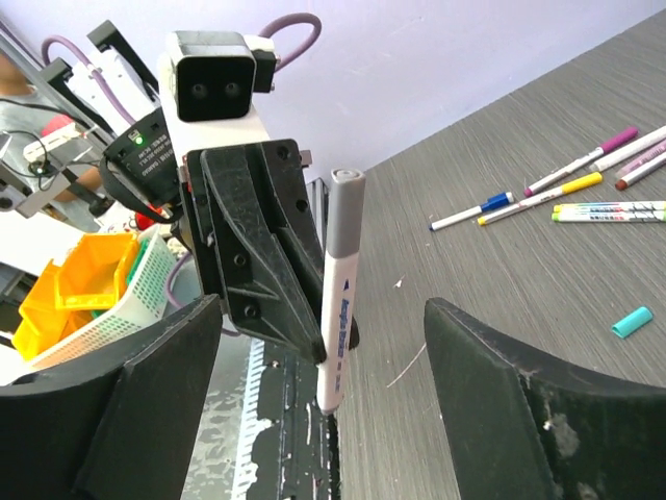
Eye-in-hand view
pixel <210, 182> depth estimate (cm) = 20.6
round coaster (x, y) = Round coaster not visible
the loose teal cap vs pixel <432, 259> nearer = loose teal cap
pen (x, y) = <335, 314>
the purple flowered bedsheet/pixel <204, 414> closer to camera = No purple flowered bedsheet visible
